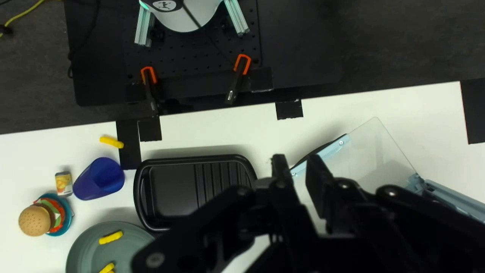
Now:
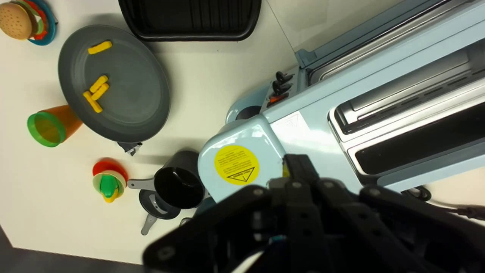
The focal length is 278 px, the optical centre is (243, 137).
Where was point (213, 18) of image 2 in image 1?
hidden
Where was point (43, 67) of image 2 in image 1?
[51, 256]
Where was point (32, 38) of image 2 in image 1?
[48, 232]
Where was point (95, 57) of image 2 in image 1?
[105, 246]
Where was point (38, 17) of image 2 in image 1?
[57, 214]
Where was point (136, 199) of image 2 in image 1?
out of view
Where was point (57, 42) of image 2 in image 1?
[71, 232]
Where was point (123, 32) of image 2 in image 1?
[134, 226]
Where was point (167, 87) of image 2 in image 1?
out of view
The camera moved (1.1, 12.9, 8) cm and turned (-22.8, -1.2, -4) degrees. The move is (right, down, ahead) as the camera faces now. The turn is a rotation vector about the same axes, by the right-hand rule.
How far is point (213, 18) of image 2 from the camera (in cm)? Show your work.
Match in image 1: hidden, so can't triangulate
Depth ≈ 50.3 cm
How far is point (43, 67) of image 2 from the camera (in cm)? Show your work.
Match in image 1: (51, 256)
Lens distortion: small
Corrected for the turn = (51, 256) rotated by (22.8, 1.2, 4) degrees = (69, 126)
Shift in y = 126 − 67 = 59 px
Pixels from centre = 126 − 137 = -11 px
Depth = (focal length × move down − pixels from centre × move ahead) ÷ shift = (278 × 12.9 − (-11) × 8) ÷ 59 = (3586.2 − (-88)) ÷ 59 = 3674.2 ÷ 59 = 62.3 cm
